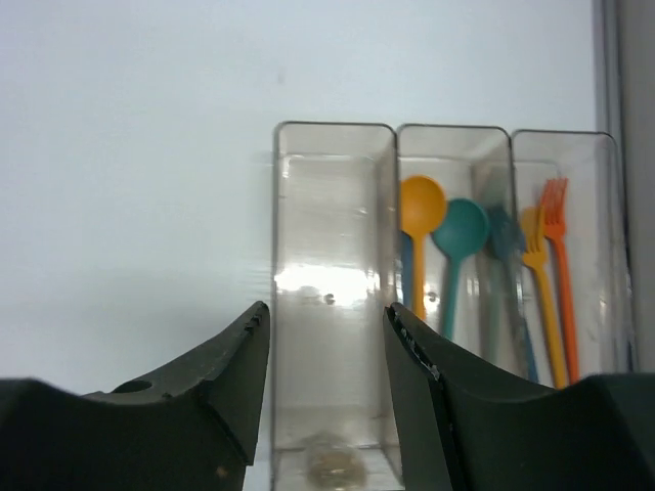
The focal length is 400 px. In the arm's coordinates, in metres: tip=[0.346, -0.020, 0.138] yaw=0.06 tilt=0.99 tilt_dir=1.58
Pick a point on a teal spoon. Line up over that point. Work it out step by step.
Teal spoon: at (463, 234)
Spot straight below the gripper: (314, 309)
Offset right in the picture ≈ 0.110 m
Offset up in the picture ≈ 0.053 m
Picture right, in the arm's axes = (cos(yaw), sin(yaw)) = (cos(0.06), sin(0.06)) = (0.998, 0.060)
Picture up, in the arm's axes = (-sin(yaw), cos(yaw)) = (-0.060, 0.998)
Move = offset right * picture right + offset up * picture up = 0.110 * (0.998, 0.060) + 0.053 * (-0.060, 0.998) = (0.107, 0.059) m
Goal = tip + move = (0.346, -0.020) + (0.107, 0.059) = (0.453, 0.039) m
Length of the move = sqrt(0.107^2 + 0.059^2) = 0.122 m
Lined up before the move (within 0.02 m)? 0.122 >= 0.02, so no
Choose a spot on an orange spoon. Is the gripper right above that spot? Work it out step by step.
Orange spoon: at (424, 205)
Spot straight below the gripper: (314, 309)
Offset right in the picture ≈ 0.080 m
Offset up in the picture ≈ 0.073 m
Picture right, in the arm's axes = (cos(yaw), sin(yaw)) = (cos(0.06), sin(0.06)) = (0.998, 0.060)
Picture up, in the arm's axes = (-sin(yaw), cos(yaw)) = (-0.060, 0.998)
Move = offset right * picture right + offset up * picture up = 0.080 * (0.998, 0.060) + 0.073 * (-0.060, 0.998) = (0.075, 0.078) m
Goal = tip + move = (0.346, -0.020) + (0.075, 0.078) = (0.421, 0.058) m
Length of the move = sqrt(0.075^2 + 0.078^2) = 0.108 m
Lined up (within 0.02 m)? 0.108 >= 0.02, so no
